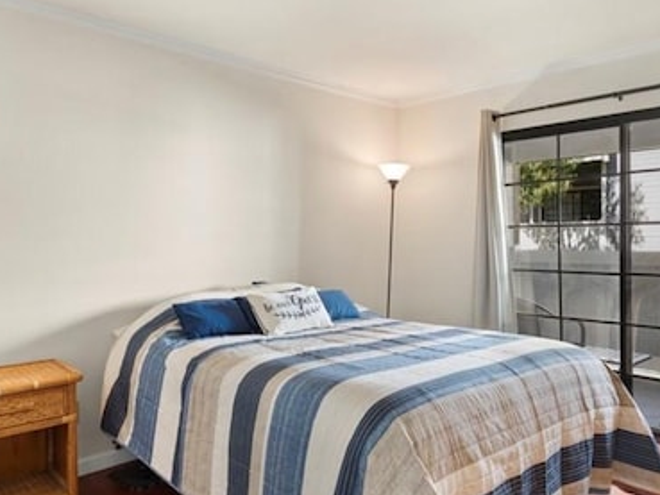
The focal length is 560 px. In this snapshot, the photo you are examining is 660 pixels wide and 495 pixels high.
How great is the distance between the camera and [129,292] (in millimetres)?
3127

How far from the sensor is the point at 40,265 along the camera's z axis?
2816 mm

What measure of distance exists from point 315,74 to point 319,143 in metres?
0.50

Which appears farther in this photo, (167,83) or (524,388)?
(167,83)

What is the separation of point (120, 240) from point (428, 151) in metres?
2.50

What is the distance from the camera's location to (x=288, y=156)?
3915mm

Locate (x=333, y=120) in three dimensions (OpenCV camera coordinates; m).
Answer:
(0.03, -0.96, 4.22)

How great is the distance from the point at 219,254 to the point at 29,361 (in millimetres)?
1196

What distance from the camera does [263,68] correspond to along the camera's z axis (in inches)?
147

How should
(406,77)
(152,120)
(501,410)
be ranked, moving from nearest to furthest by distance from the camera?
(501,410) < (152,120) < (406,77)

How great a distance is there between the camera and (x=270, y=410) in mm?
1959

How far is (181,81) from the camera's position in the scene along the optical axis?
3344mm

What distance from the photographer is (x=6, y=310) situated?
2717mm

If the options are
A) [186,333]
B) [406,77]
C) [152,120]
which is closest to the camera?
[186,333]

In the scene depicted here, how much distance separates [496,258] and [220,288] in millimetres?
1883

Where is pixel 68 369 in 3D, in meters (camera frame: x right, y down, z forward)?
(-1.20, 0.56, 2.61)

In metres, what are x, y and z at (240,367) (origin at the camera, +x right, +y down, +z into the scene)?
(-0.35, 0.48, 2.22)

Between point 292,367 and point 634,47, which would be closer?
point 292,367

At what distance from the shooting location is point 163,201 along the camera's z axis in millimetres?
3264

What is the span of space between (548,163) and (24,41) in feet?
10.6

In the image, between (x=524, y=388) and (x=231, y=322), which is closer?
(x=524, y=388)

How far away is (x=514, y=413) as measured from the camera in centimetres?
201

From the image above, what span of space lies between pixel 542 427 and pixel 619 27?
7.45ft
